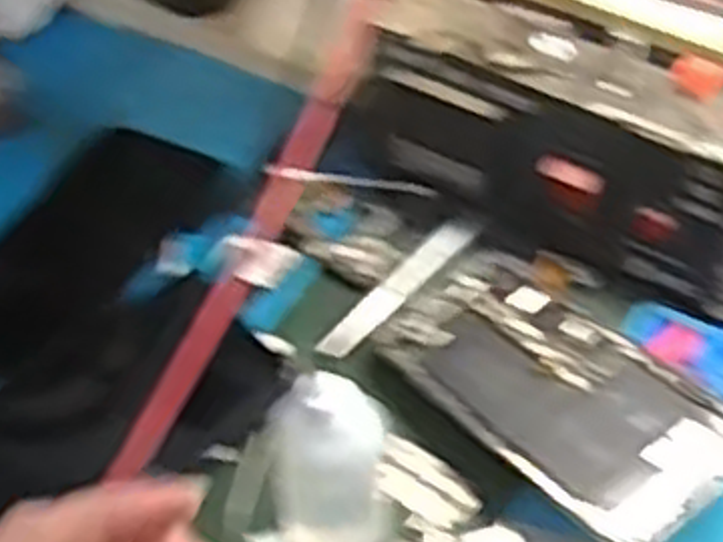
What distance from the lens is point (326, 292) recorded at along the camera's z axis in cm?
52.4

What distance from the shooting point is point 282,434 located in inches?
15.70

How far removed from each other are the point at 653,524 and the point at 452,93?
7.39 inches

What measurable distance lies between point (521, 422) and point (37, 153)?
263mm

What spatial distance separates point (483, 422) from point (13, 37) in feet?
1.12

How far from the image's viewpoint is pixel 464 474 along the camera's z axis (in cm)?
45.7

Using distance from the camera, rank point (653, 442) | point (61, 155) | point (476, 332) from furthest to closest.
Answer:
point (61, 155) > point (476, 332) > point (653, 442)

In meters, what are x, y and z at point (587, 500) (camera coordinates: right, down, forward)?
(0.077, 0.078, 0.423)

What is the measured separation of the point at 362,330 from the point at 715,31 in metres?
0.18

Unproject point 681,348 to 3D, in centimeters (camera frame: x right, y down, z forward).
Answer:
(12.4, 3.0, 47.8)

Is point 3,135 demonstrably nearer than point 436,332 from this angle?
No

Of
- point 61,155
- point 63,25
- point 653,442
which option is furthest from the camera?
point 63,25

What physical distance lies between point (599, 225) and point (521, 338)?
58mm

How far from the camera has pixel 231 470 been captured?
1.525ft

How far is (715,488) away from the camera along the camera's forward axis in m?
0.41

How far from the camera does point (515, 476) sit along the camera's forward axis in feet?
1.46

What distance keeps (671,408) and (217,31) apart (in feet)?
1.01

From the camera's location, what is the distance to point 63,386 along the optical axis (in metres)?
0.59

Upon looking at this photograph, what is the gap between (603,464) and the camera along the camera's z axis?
16.89 inches

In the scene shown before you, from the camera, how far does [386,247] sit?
528 mm

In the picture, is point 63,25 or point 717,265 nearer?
point 717,265

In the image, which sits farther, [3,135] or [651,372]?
[3,135]

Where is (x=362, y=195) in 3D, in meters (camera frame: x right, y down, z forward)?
(0.001, -0.033, 0.550)
